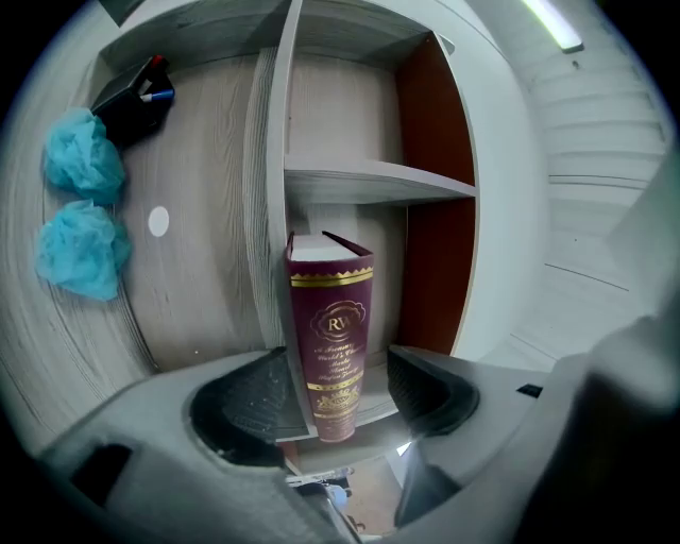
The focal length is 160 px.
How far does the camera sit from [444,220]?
19.4 centimetres

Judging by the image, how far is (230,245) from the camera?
8.12 inches

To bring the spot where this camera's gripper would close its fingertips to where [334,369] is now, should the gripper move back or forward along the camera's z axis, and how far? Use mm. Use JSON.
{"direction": "back", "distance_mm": 22}

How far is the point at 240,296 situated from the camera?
0.23 metres

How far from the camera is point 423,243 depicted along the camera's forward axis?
240mm

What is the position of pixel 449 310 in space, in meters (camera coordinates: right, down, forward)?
(0.156, 0.058, 0.199)

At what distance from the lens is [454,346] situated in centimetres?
19.3

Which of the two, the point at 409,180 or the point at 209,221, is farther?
the point at 209,221

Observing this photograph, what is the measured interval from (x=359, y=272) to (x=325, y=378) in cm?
7.0

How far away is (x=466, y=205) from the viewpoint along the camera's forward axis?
15.7 centimetres

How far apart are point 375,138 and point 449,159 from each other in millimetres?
133

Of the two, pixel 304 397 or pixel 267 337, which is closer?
pixel 304 397

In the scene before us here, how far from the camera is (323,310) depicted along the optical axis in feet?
0.24

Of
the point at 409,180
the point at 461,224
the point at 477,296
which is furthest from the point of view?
the point at 477,296

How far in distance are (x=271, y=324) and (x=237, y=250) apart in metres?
0.12

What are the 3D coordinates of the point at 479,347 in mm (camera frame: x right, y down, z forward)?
(610, 341, 530)

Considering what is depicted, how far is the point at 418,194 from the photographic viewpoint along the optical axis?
16.8 centimetres

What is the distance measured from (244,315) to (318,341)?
21.2 centimetres

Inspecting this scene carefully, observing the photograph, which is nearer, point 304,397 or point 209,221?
point 304,397

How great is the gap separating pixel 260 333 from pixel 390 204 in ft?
1.01

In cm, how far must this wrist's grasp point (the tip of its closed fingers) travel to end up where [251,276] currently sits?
17.2

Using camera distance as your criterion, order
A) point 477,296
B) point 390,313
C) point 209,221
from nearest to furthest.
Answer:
point 209,221, point 390,313, point 477,296

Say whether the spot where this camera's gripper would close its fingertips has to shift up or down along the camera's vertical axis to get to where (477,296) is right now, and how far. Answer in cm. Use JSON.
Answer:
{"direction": "down", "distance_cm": 3.3}

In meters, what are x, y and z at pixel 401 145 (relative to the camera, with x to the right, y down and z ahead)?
(0.112, -0.232, 0.242)

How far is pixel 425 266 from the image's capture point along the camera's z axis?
0.24m

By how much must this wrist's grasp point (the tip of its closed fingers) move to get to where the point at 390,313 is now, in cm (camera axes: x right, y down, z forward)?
(9.4, 3.6, 20.3)

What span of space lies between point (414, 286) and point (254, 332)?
0.29 metres
